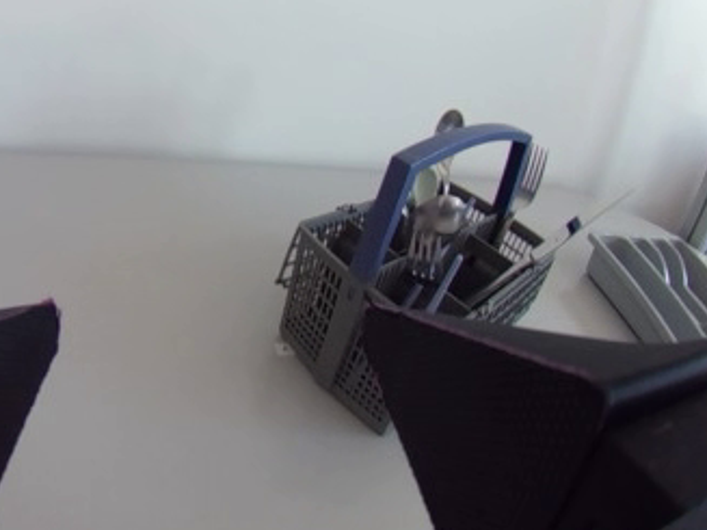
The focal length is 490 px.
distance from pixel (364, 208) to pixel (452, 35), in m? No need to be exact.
0.45 m
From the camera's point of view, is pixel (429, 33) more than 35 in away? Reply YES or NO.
NO
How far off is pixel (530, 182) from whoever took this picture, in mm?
484 mm
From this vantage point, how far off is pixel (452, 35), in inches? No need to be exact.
28 in
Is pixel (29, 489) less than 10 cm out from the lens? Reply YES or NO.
NO
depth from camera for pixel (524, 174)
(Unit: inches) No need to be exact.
19 in
